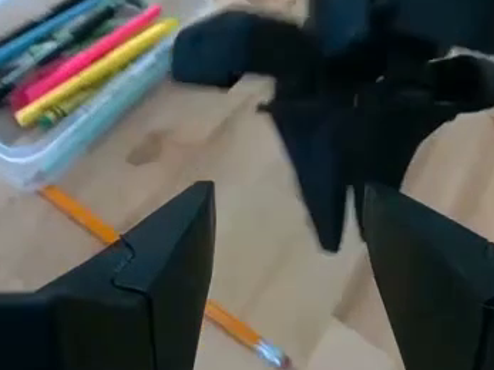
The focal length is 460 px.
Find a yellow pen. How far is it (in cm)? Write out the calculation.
Location: (113, 63)
Edges: (18, 122), (176, 21)
Span in pixels = √((176 - 18)² + (122 - 21)²) = 188 px
Actual span ≈ 14.0 cm
Distance = focal length × actual span / span in pixels = 460 × 14.0 / 188 = 34.3 cm
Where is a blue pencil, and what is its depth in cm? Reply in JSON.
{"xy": [14, 49], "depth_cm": 32.1}
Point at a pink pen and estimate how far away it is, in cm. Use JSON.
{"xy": [77, 63], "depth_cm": 32.1}
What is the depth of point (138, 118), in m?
0.325
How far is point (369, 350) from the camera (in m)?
0.260
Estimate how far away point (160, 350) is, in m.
0.065
